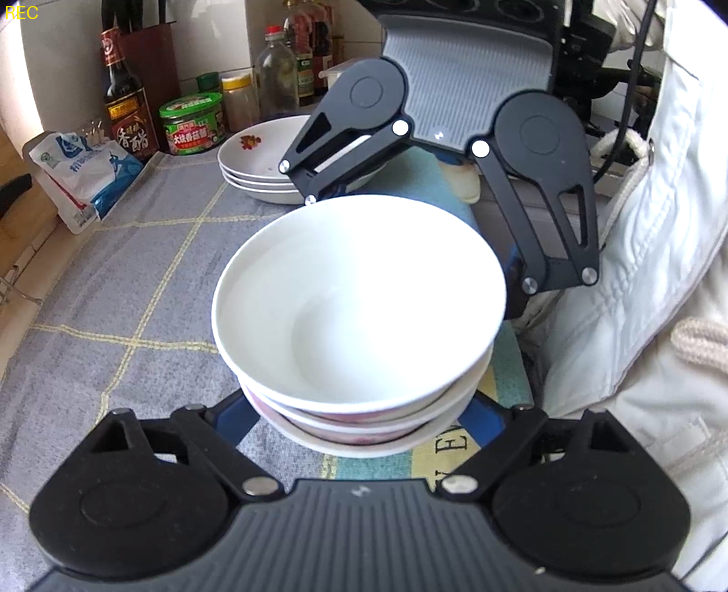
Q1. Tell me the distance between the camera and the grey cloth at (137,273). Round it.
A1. 25 cm

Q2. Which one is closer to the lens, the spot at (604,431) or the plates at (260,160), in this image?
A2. the spot at (604,431)

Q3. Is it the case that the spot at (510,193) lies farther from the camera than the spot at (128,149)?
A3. no

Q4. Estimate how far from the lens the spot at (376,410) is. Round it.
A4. 8 cm

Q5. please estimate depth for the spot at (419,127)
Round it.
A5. 12 cm

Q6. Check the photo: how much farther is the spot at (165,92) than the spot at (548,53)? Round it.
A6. 33 cm

